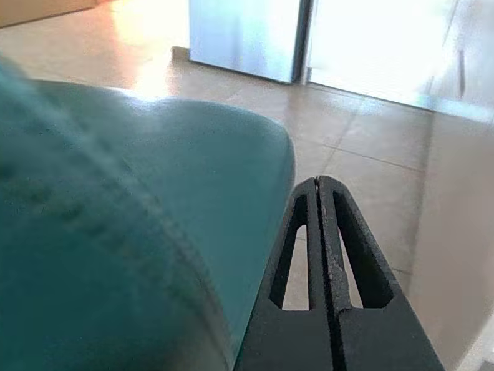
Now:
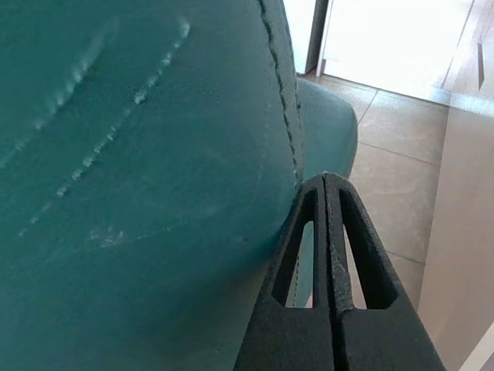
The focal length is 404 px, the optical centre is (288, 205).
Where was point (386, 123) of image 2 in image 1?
[372, 130]
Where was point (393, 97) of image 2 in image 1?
[380, 103]
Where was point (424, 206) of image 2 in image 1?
[411, 213]
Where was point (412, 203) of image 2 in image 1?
[399, 211]
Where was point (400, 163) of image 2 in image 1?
[386, 171]
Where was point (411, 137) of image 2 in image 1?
[398, 144]
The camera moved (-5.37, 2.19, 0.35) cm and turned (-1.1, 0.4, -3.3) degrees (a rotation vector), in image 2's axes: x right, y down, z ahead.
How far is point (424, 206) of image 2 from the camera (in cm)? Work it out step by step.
Match in image 1: (411, 213)
Lens distortion: small
Corrected for the turn = (411, 213) rotated by (1.1, -0.4, 3.3) degrees = (407, 212)
Shift in x = 407 - 424 = -17 px
Pixels from centre = 407 - 288 = 119 px
Depth = (focal length × move right - pixels from centre × move ahead) / shift = (404 × (-5.37) - 119 × 0.35) / (-17) = (-2169.48 - 41.65) / (-17) = -2211.13 / (-17) = 130.1 cm
